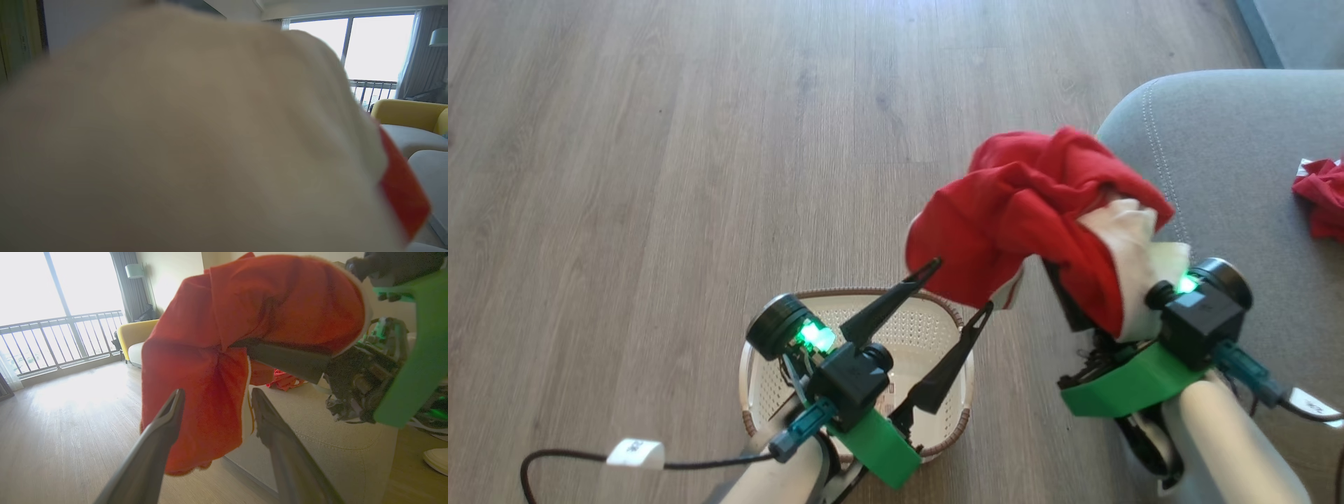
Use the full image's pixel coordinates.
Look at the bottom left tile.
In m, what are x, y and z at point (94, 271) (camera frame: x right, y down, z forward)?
(-2.145, -1.717, 2.787)

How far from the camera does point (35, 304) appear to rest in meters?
2.34

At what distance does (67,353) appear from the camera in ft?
8.85

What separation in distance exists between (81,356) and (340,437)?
11.921 feet

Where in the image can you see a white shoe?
(435,459)

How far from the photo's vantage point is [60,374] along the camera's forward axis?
8.267ft

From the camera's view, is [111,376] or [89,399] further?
[111,376]

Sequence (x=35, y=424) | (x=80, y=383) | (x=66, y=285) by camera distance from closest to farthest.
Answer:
(x=35, y=424) < (x=80, y=383) < (x=66, y=285)

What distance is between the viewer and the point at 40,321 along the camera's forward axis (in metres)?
2.39

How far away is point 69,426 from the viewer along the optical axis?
120.0cm

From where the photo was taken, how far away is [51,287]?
244.1 cm

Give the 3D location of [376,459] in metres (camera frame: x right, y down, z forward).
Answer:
(0.322, 0.182, 0.342)

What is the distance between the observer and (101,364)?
9.372 ft

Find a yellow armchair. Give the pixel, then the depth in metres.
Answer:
[134, 334], 2.495 metres

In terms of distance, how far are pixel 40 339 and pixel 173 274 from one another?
7.214 feet

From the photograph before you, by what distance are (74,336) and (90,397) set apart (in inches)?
69.47

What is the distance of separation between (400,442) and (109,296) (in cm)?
397.3

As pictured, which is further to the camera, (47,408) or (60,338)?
(60,338)

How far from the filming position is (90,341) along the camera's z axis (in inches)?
114.09
